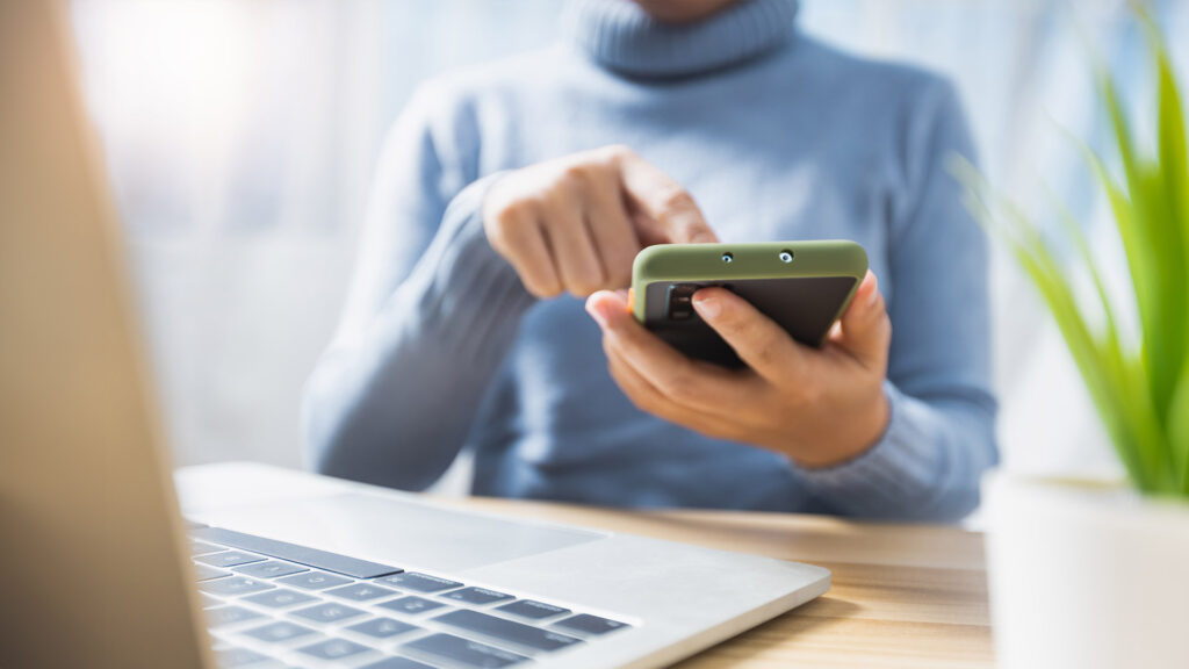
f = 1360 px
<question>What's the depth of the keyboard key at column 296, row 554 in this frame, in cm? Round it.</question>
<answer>44 centimeters</answer>
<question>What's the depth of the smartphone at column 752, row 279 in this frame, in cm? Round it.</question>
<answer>47 centimeters</answer>
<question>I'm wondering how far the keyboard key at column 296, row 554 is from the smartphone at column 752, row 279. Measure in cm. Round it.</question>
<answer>18 centimeters</answer>
